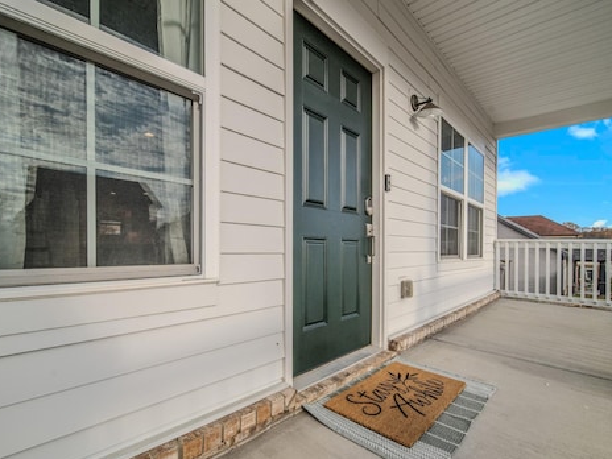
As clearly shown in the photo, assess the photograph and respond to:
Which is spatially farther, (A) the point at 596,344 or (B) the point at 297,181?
(A) the point at 596,344

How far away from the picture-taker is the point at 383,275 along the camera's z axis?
215 centimetres

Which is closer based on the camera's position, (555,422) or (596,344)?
(555,422)

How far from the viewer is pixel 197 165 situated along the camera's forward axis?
4.00 ft

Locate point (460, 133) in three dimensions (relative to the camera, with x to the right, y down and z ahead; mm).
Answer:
(1918, -1158, 3685)

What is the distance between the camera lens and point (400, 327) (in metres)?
2.34

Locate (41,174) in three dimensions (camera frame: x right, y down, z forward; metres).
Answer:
(-0.76, -0.15, 0.91)

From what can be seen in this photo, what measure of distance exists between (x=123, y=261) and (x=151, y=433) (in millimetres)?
614

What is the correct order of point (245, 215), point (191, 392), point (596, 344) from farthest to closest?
1. point (596, 344)
2. point (245, 215)
3. point (191, 392)

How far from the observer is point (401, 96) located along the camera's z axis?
8.28 ft

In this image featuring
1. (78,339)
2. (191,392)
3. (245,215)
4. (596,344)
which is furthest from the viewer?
(596,344)

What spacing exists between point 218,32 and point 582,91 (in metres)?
4.90

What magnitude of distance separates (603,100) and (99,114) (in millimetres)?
5852

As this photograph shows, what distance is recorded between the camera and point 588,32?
9.42 feet

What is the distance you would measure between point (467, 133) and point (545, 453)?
366cm

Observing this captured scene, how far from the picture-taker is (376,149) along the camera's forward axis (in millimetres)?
2250

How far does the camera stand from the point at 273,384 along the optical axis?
1423 millimetres

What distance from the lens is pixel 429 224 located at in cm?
284

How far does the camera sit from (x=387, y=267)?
86.1 inches

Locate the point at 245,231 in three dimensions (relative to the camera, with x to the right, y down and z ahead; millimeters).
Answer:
(-268, 16, 1371)

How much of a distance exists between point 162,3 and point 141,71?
11.5 inches

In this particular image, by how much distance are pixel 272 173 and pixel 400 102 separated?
157 cm

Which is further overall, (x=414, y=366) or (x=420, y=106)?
(x=420, y=106)
